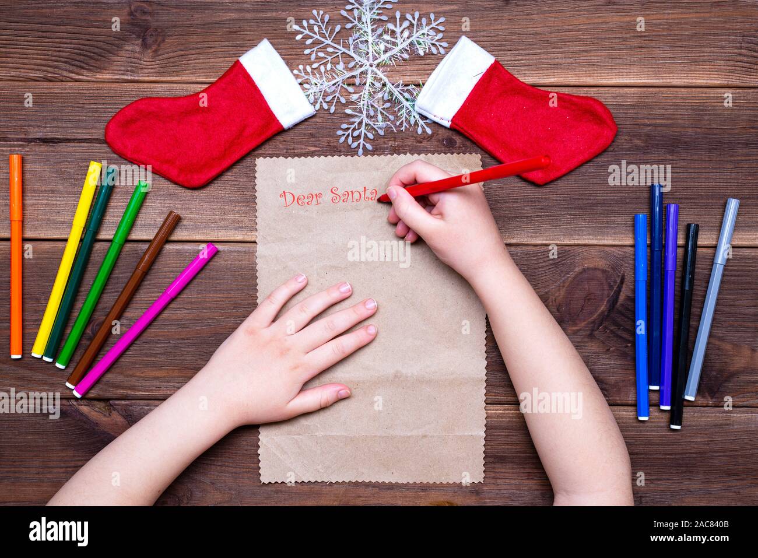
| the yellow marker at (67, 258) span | 14.0 centimeters |
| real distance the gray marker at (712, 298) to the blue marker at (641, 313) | 4.9 centimeters |
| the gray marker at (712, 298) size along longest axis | 14.2 centimeters |
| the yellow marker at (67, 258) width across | 0.7 centimeters |
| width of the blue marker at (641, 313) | 0.8 centimeters |
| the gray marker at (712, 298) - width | 0.7 centimeters |
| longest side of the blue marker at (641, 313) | 14.2 centimeters |
